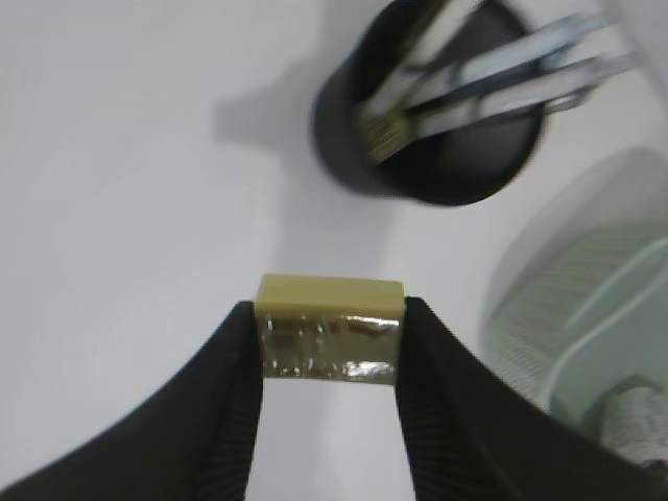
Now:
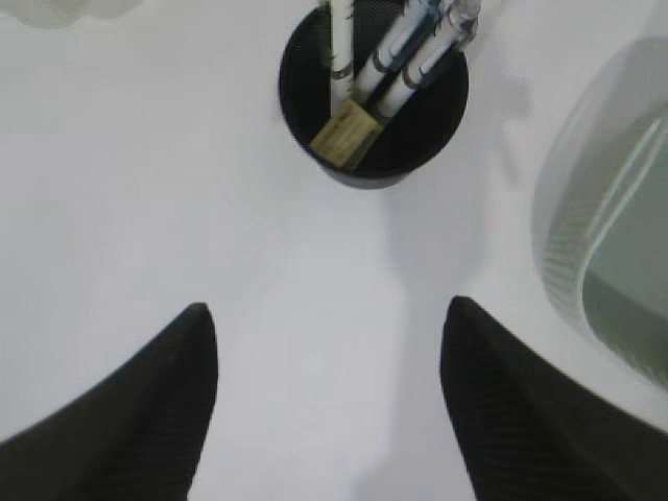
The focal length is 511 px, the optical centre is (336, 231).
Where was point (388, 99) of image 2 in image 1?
[440, 117]
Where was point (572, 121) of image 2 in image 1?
[561, 200]
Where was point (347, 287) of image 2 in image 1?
hidden
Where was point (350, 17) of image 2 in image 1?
[462, 19]
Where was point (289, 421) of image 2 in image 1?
hidden
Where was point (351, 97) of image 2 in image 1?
[401, 98]
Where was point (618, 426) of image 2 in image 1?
on the gripper
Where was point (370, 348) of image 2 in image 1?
hidden
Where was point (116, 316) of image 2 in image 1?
out of view
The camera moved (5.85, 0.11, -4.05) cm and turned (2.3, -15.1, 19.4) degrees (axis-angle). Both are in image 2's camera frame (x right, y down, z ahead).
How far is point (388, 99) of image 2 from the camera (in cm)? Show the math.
Match in image 1: (440, 117)
Lens distortion: small
Without the rotation = (440, 117) rotated by (-2.3, 15.1, -19.4) degrees = (542, 76)
Shift in x = 542 - 388 = 154 px
Pixels from centre = 542 - 336 = 206 px
Depth = (focal length * move right - pixels from centre * move ahead) / shift = (511 * 5.85 - 206 * (-4.05)) / 154 = (2989.35 - (-834.3)) / 154 = 3823.65 / 154 = 24.8 cm
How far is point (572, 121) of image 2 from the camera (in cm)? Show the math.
Match in image 1: (561, 200)
Lens distortion: small
Without the rotation = (561, 200) rotated by (-2.3, 15.1, -19.4) degrees = (718, 107)
Shift in x = 718 - 572 = 146 px
Pixels from centre = 718 - 336 = 382 px
Depth = (focal length * move right - pixels from centre * move ahead) / shift = (511 * 5.85 - 382 * (-4.05)) / 146 = (2989.35 - (-1547.1)) / 146 = 4536.45 / 146 = 31.1 cm
